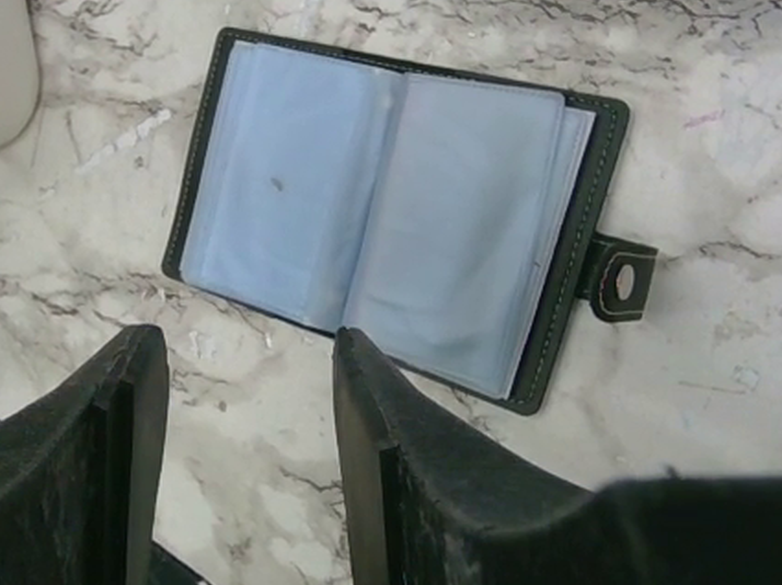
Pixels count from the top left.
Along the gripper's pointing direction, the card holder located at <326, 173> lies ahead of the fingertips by 0.12 m.
